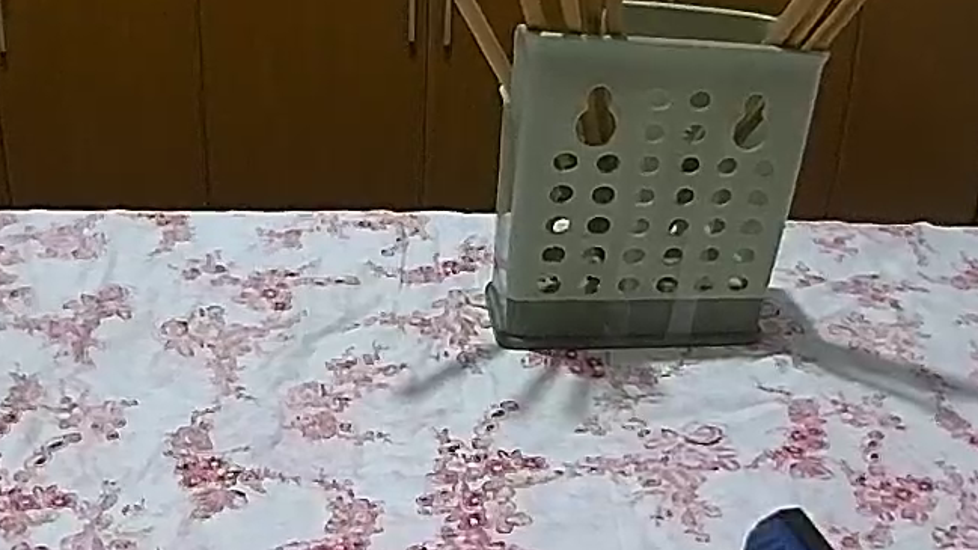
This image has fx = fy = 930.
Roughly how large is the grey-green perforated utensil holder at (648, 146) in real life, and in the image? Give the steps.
Actual size ≈ 15.4 cm
Edge pixels: (641, 344), (672, 5)
Size in pixels = √((672 − 641)² + (344 − 5)²) = 340 px
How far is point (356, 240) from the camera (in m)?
0.503
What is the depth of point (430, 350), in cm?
40.6
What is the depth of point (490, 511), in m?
0.314
